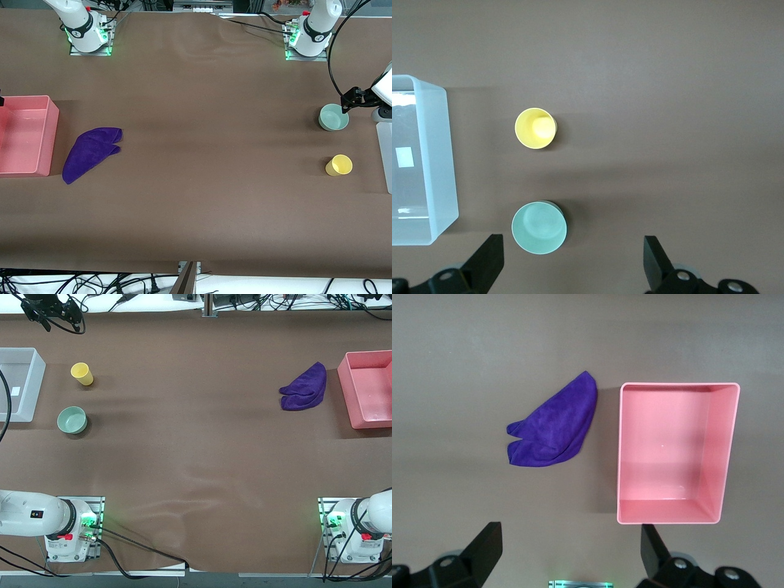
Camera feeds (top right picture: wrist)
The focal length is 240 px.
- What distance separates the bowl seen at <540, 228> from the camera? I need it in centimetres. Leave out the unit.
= 53.4
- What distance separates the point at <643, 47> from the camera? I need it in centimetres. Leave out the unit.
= 48.4
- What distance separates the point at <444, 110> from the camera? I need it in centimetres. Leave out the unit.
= 49.8
